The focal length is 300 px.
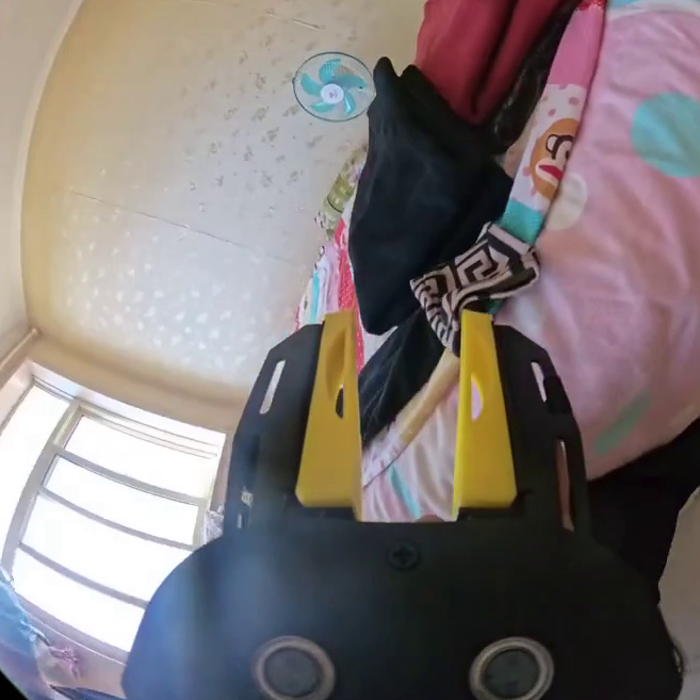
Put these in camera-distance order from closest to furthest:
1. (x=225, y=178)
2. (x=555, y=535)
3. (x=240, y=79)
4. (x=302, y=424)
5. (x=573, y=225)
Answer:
(x=555, y=535)
(x=302, y=424)
(x=573, y=225)
(x=240, y=79)
(x=225, y=178)

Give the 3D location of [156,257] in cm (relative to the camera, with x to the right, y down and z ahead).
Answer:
(-124.7, -54.4, 164.5)

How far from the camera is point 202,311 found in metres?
1.90

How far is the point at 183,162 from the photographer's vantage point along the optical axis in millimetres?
1322

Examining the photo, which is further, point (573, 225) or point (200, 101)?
point (200, 101)

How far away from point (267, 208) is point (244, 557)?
1.77m

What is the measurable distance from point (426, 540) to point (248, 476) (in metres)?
0.04

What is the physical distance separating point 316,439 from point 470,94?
30.7 centimetres

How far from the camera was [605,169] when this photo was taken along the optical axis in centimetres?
10.1

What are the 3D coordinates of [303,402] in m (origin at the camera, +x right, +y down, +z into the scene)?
(-0.013, 0.014, 0.083)

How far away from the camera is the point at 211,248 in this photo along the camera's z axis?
65.26 inches

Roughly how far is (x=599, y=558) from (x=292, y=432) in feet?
0.25

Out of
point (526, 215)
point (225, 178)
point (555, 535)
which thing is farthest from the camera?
point (225, 178)

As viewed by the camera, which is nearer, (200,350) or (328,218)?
(328,218)

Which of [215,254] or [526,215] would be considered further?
[215,254]

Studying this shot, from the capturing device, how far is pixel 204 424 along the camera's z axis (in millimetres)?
2132

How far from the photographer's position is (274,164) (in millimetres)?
1393

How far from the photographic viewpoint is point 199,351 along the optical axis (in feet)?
6.81

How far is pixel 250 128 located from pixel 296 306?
109.5 cm

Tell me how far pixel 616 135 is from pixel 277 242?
176.3 centimetres

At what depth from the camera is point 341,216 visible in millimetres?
1385

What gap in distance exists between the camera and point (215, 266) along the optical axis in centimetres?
173.0

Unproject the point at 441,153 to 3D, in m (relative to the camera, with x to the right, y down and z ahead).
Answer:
(0.073, -0.168, 0.212)
